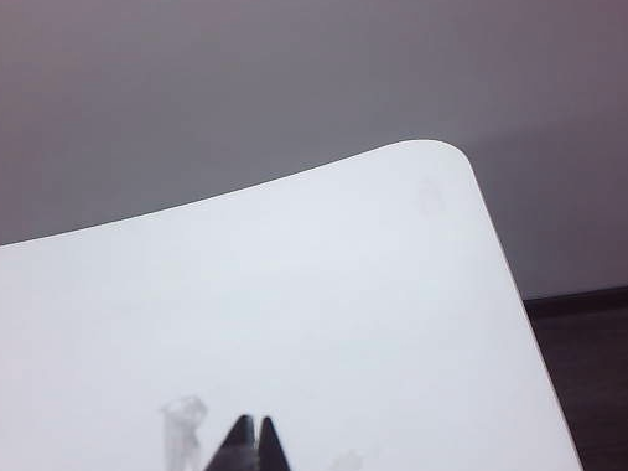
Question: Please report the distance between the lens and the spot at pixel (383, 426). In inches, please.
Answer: 11.7

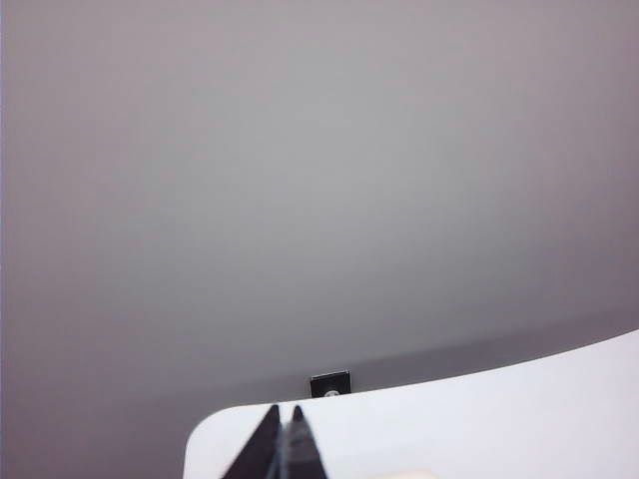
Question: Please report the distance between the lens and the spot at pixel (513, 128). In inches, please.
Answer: 31.5

